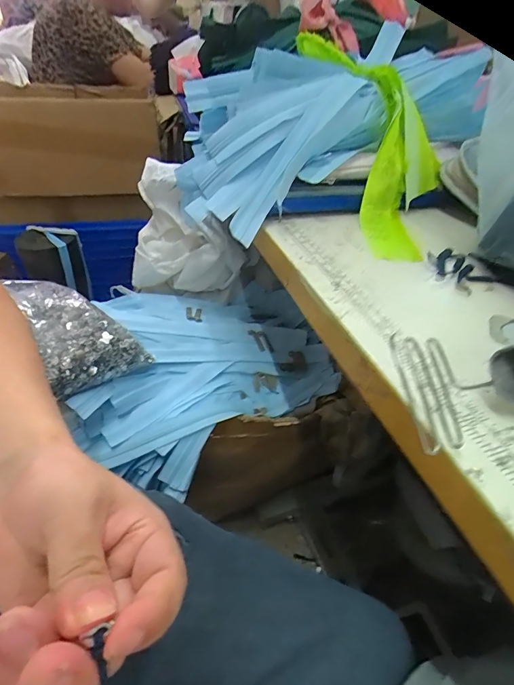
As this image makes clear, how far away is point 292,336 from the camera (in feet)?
2.106

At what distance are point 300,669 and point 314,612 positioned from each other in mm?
45

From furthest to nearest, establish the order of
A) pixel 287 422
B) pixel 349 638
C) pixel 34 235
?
1. pixel 34 235
2. pixel 287 422
3. pixel 349 638

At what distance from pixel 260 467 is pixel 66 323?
382 millimetres

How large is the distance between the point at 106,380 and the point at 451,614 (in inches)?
31.50

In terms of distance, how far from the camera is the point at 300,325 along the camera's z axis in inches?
25.42

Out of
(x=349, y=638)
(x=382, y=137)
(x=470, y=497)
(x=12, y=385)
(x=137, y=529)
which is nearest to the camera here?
(x=137, y=529)

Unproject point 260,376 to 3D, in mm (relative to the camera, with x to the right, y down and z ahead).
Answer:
(5, 55, 615)

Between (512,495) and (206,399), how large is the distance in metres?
0.432

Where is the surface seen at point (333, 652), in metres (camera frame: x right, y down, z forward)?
(0.063, 0.258, 0.313)

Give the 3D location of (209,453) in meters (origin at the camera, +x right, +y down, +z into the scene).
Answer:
(-0.078, 0.181, 0.614)

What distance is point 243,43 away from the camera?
58.9cm

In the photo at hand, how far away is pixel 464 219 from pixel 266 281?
1.027ft

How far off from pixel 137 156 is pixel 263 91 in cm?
58.4

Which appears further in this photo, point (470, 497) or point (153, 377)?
point (153, 377)

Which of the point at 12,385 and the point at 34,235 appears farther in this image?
the point at 34,235

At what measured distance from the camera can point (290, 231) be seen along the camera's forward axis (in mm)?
452

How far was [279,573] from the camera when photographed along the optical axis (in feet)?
1.170

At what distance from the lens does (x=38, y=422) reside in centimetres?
25.5

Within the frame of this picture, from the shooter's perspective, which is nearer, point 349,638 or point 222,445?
point 349,638

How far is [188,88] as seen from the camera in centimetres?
46.9

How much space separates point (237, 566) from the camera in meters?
0.338

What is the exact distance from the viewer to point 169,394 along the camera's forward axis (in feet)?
1.882
